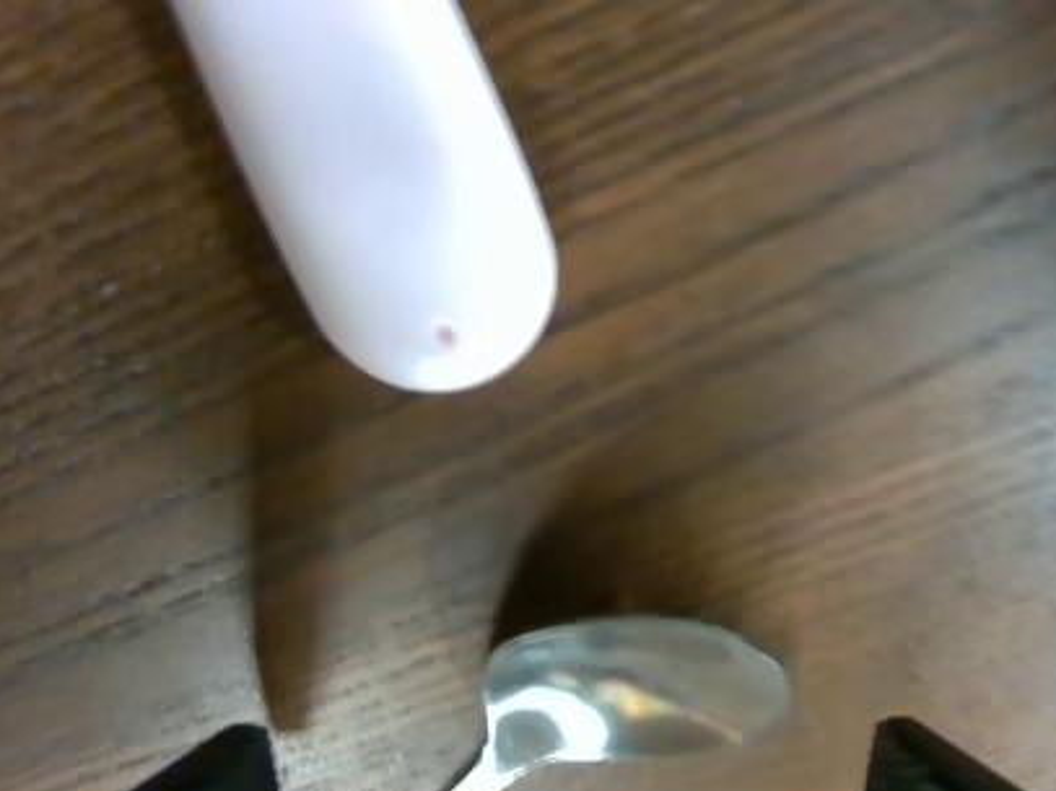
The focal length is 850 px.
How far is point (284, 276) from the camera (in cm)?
7.8
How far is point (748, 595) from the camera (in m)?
0.096
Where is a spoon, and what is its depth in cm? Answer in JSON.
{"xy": [618, 688], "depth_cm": 9.7}
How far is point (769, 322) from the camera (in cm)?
8.2
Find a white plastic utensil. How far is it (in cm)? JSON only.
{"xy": [348, 79], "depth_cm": 6.6}
